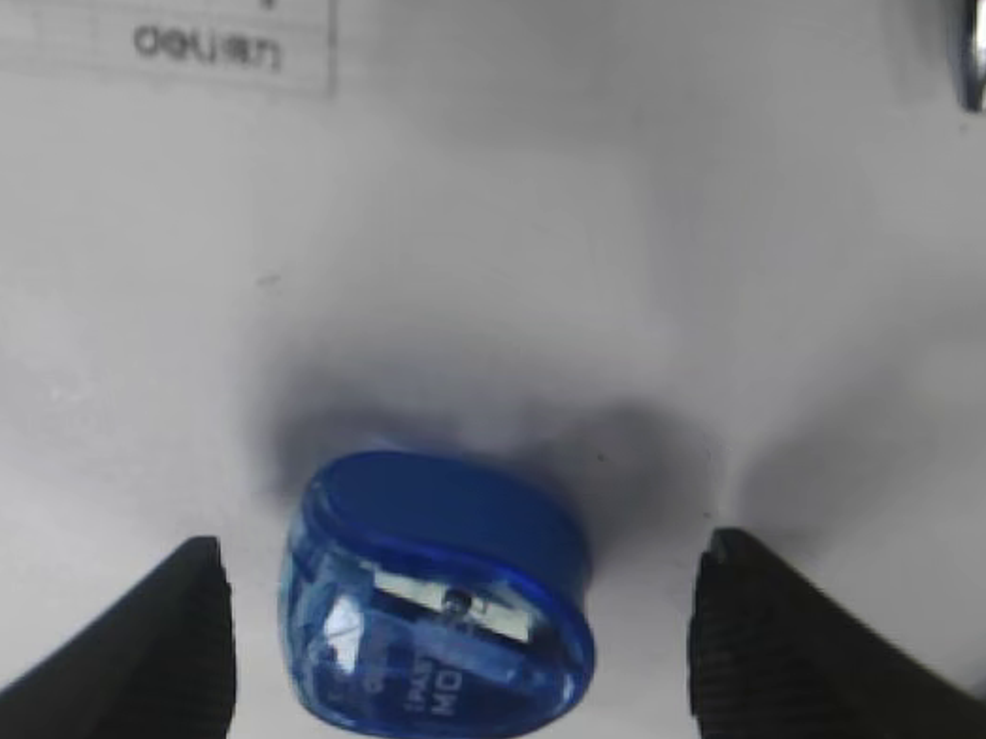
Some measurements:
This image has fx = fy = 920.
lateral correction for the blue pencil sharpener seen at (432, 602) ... Left 3 millimeters
